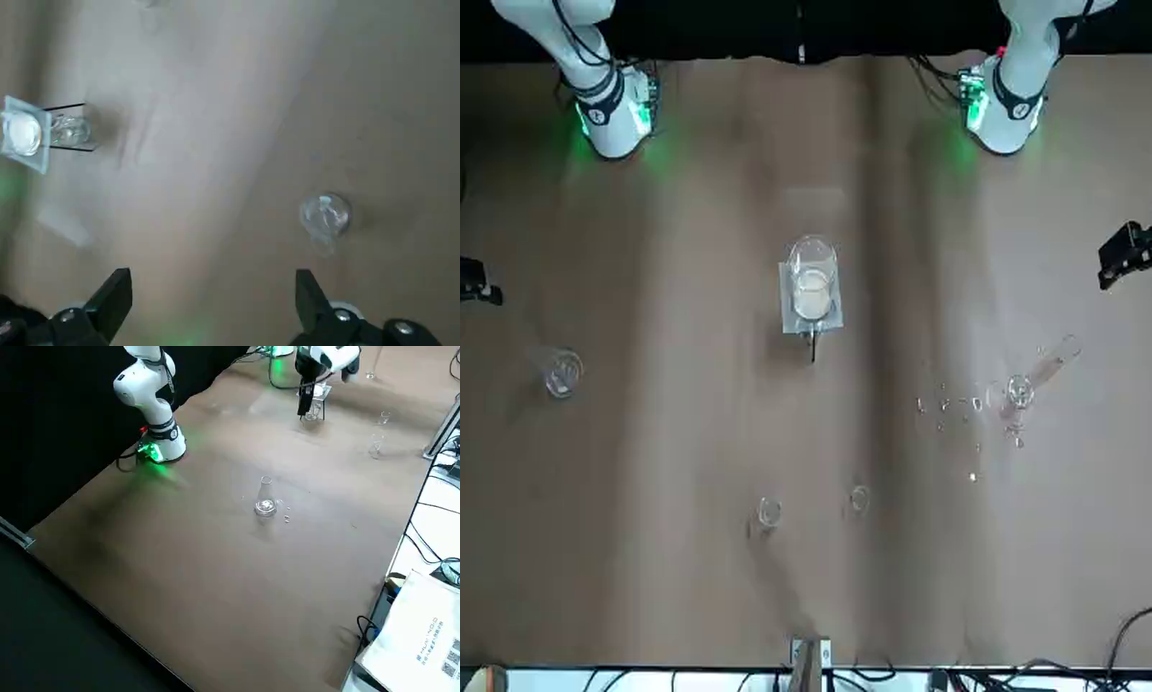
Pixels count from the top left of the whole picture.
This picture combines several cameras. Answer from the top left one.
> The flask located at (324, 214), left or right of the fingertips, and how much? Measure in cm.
Roughly 18.2 cm right for the flask located at (324, 214).
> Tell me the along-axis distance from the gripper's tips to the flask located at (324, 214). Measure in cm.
Roughly 36.1 cm ahead of the tips.
